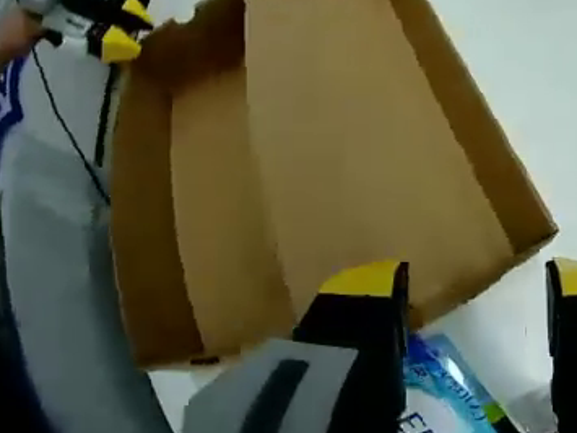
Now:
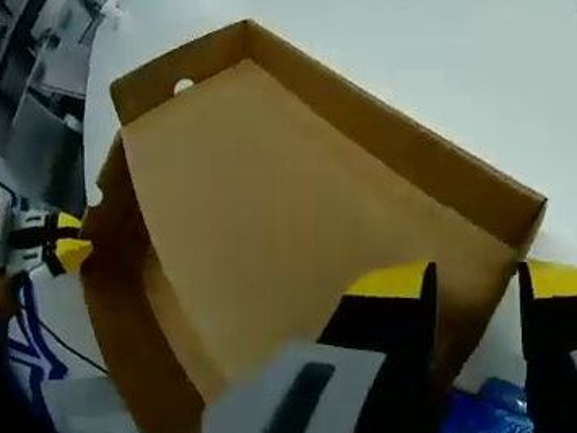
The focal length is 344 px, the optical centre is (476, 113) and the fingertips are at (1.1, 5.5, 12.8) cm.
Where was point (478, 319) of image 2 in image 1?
[469, 290]
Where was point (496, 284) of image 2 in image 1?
[493, 272]
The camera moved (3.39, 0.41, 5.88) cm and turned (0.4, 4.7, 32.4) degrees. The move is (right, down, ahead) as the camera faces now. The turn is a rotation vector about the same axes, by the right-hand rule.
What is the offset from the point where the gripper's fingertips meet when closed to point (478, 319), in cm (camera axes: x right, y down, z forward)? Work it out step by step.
Same point in image 1: (469, 290)
Lens distortion: too large to triangulate
Depth ≈ 13.7 cm
Right of the camera ≈ 0.1 cm
Down from the camera ≈ 9.5 cm
Offset = (right, down, depth) - fingertips = (0.1, 9.5, 13.7) - (1.1, 5.5, 12.8) = (-1.0, 4.0, 0.9) cm
Would the fingertips close on that exact spot? no
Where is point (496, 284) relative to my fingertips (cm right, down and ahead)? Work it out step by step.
Same point in image 1: (493, 272)
Lens distortion: too large to triangulate
Depth ≈ 15.2 cm
Right of the camera ≈ 1.0 cm
Down from the camera ≈ 8.3 cm
Offset = (right, down, depth) - fingertips = (1.0, 8.3, 15.2) - (1.1, 5.5, 12.8) = (-0.1, 2.8, 2.4) cm
Would the fingertips close on that exact spot? no
